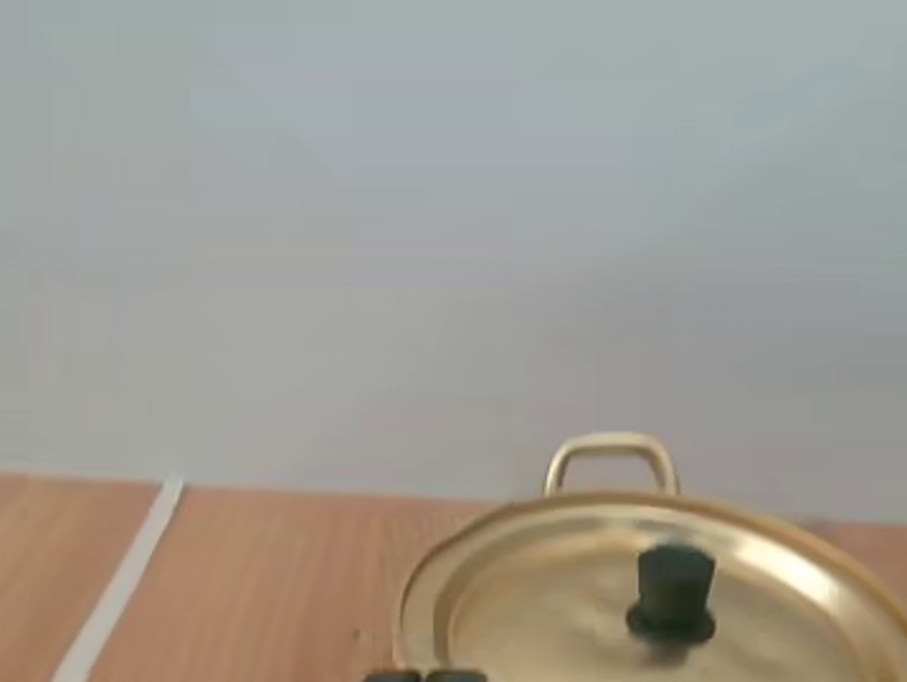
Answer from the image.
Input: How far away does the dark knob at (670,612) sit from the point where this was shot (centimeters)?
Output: 29.6 cm
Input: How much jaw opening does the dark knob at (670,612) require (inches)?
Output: 0.8 in
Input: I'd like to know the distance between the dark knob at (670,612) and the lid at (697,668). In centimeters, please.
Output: 1.8 cm
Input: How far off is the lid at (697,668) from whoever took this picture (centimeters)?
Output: 29.1 cm
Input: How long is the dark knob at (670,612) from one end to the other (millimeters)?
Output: 30 mm
